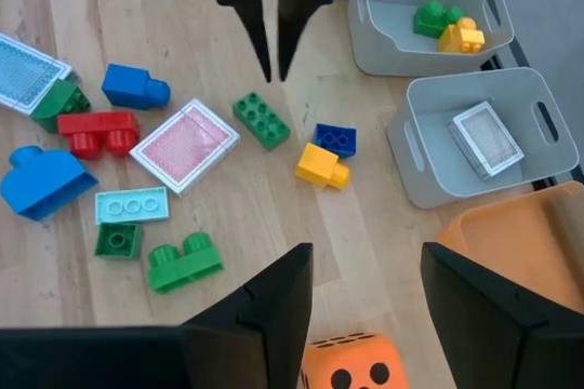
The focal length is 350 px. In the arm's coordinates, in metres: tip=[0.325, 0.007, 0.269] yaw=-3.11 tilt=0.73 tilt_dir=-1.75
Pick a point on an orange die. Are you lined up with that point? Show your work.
Orange die: pixel (354, 361)
Spot straight below the gripper: (295, 302)
Error right in the picture ~ 0.043 m
Error up in the picture ~ -0.049 m
Picture right, in the arm's axes = (cos(yaw), sin(yaw)) = (cos(-3.11), sin(-3.11)) = (-1.000, -0.032)
Picture up, in the arm's axes = (-sin(yaw), cos(yaw)) = (0.032, -1.000)
Move = error right * picture right + error up * picture up = 0.043 * (-1.000, -0.032) + (-0.049) * (0.032, -1.000) = (-0.045, 0.048) m
Target = tip + move = (0.325, 0.007) + (-0.045, 0.048) = (0.280, 0.055) m
Distance to move = sqrt((-0.045)**2 + 0.048**2) = 0.066 m
Lined up (within 0.02 m)? 0.066 >= 0.02, so no
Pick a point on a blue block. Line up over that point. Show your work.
Blue block: pixel (48, 178)
Spot straight below the gripper: (295, 302)
Error right in the picture ~ -0.230 m
Error up in the picture ~ 0.101 m
Picture right, in the arm's axes = (cos(yaw), sin(yaw)) = (cos(-3.11), sin(-3.11)) = (-1.000, -0.032)
Picture up, in the arm's axes = (-sin(yaw), cos(yaw)) = (0.032, -1.000)
Move = error right * picture right + error up * picture up = -0.230 * (-1.000, -0.032) + 0.101 * (0.032, -1.000) = (0.233, -0.094) m
Target = tip + move = (0.325, 0.007) + (0.233, -0.094) = (0.558, -0.087) m
Distance to move = sqrt(0.233**2 + (-0.094)**2) = 0.251 m
Lined up to begin with (within 0.02 m)? 0.251 >= 0.02, so no
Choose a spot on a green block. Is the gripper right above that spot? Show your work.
Green block: pixel (252, 111)
Spot straight below the gripper: (295, 302)
Error right in the picture ~ -0.058 m
Error up in the picture ~ 0.202 m
Picture right, in the arm's axes = (cos(yaw), sin(yaw)) = (cos(-3.11), sin(-3.11)) = (-1.000, -0.032)
Picture up, in the arm's axes = (-sin(yaw), cos(yaw)) = (0.032, -1.000)
Move = error right * picture right + error up * picture up = -0.058 * (-1.000, -0.032) + 0.202 * (0.032, -1.000) = (0.064, -0.200) m
Target = tip + move = (0.325, 0.007) + (0.064, -0.200) = (0.389, -0.193) m
Distance to move = sqrt(0.064**2 + (-0.200)**2) = 0.210 m
Lined up (within 0.02 m)? 0.210 >= 0.02, so no
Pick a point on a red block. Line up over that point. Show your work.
Red block: pixel (94, 130)
Spot straight below the gripper: (295, 302)
Error right in the picture ~ -0.203 m
Error up in the picture ~ 0.154 m
Picture right, in the arm's axes = (cos(yaw), sin(yaw)) = (cos(-3.11), sin(-3.11)) = (-1.000, -0.032)
Picture up, in the arm's axes = (-sin(yaw), cos(yaw)) = (0.032, -1.000)
Move = error right * picture right + error up * picture up = -0.203 * (-1.000, -0.032) + 0.154 * (0.032, -1.000) = (0.208, -0.148) m
Target = tip + move = (0.325, 0.007) + (0.208, -0.148) = (0.533, -0.141) m
Distance to move = sqrt(0.208**2 + (-0.148)**2) = 0.255 m
Lined up to begin with (within 0.02 m)? 0.255 >= 0.02, so no
